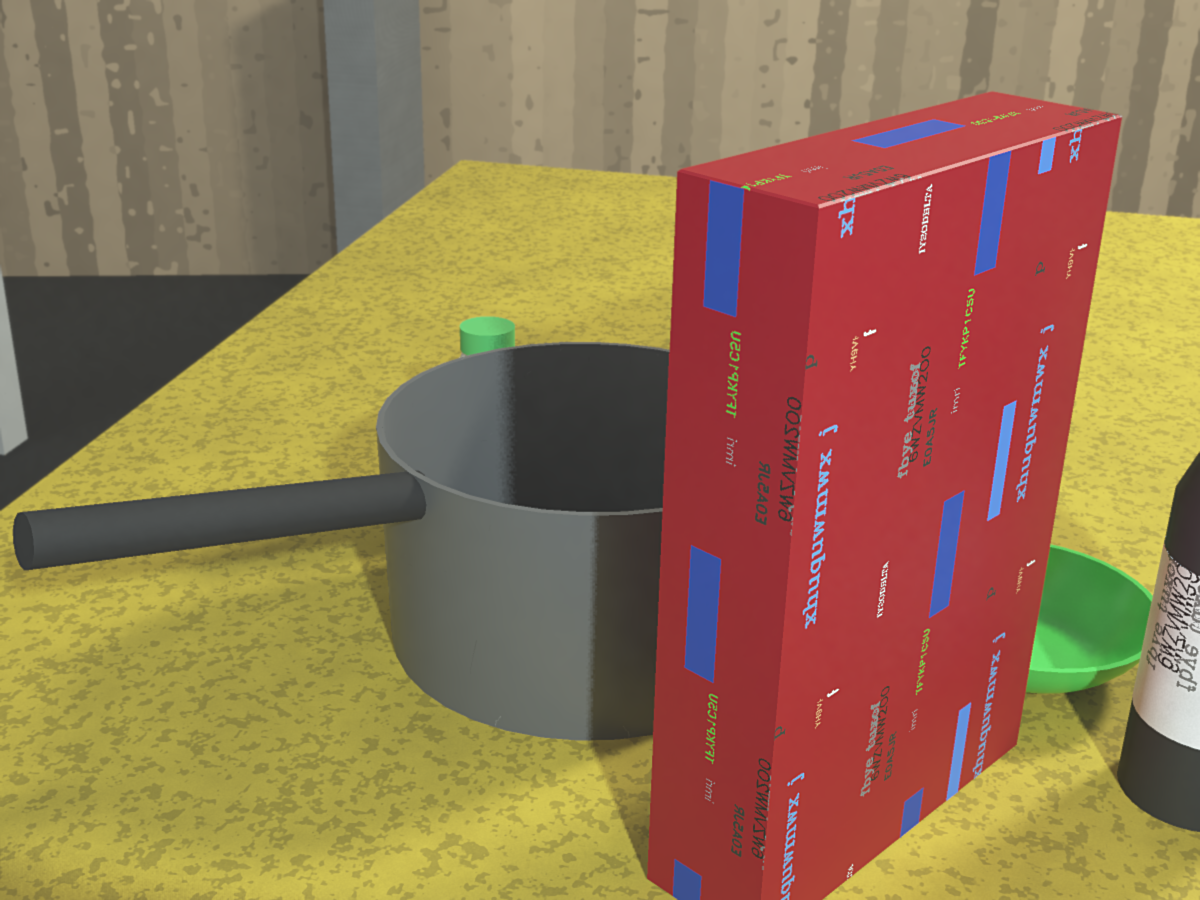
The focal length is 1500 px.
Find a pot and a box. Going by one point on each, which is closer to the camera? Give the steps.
Pot: at (463, 562), depth ≈ 64.5 cm
Box: at (861, 478), depth ≈ 49.8 cm
Comparison: 49.8 < 64.5
Answer: box
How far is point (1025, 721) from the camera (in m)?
0.689
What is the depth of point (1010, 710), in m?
0.653
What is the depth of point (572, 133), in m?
3.616
